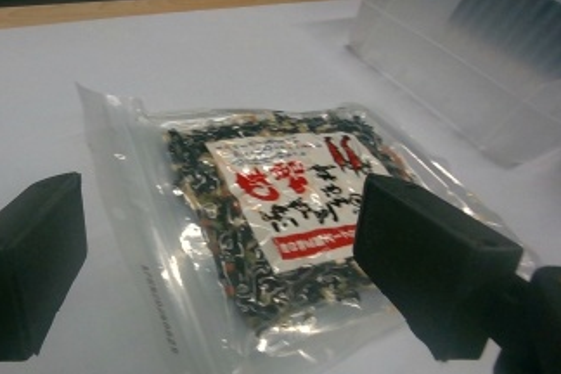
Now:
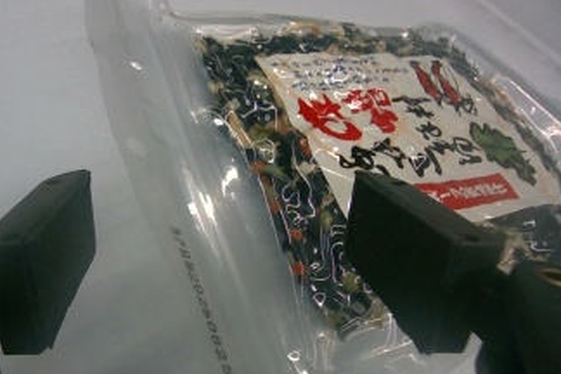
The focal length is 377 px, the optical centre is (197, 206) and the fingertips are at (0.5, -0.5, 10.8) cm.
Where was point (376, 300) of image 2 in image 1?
[283, 309]
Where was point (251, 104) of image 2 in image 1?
[201, 178]
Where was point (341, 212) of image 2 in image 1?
[262, 251]
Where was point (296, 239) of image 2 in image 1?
[229, 271]
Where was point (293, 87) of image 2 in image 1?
[232, 164]
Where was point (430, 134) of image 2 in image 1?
[331, 192]
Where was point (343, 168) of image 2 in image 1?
[264, 221]
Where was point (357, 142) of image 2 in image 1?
[276, 202]
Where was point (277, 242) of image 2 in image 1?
[216, 273]
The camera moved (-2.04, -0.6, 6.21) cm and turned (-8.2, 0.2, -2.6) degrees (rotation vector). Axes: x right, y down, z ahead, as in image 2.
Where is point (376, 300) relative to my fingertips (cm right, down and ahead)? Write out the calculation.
Match in image 1: (283, 309)
Lens distortion: small
With the camera's turn undone = (283, 309) rotated by (8.2, -0.2, 2.6) degrees = (276, 256)
Shift in x = 276 - 376 = -100 px
Pixels from centre = 276 - 197 = 79 px
Depth = (focal length * move right - pixels from centre * move ahead) / shift = (377 * (-2.04) - 79 * 6.21) / (-100) = (-769.08 - 490.59) / (-100) = -1259.67 / (-100) = 12.6 cm
Right of the camera = (x - centre x) * depth / focal length = (376 - 197) * 12.6 / 377 = 6.0 cm
Down from the camera = (y - centre y) * depth / focal length = (300 - 206) * 12.6 / 377 = 3.1 cm
Offset = (right, down, depth) - fingertips = (6.0, 3.1, 12.6) - (0.5, -0.5, 10.8) = (5.5, 3.6, 1.8) cm
Between the fingers? no
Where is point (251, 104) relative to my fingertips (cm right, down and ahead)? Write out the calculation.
Match in image 1: (201, 178)
Lens distortion: small
With the camera's turn undone = (201, 178) rotated by (8.2, -0.2, 2.6) degrees = (202, 123)
Shift in x = 202 - 251 = -49 px
Pixels from centre = 202 - 197 = 5 px
Depth = (focal length * move right - pixels from centre * move ahead) / shift = (377 * (-2.04) - 5 * 6.21) / (-49) = (-769.08 - 31.05) / (-49) = -800.13 / (-49) = 16.3 cm
Right of the camera = (x - centre x) * depth / focal length = (251 - 197) * 16.3 / 377 = 2.3 cm
Down from the camera = (y - centre y) * depth / focal length = (104 - 206) * 16.3 / 377 = -4.4 cm
Offset = (right, down, depth) - fingertips = (2.3, -4.4, 16.3) - (0.5, -0.5, 10.8) = (1.8, -3.9, 5.5) cm
Between the fingers? no
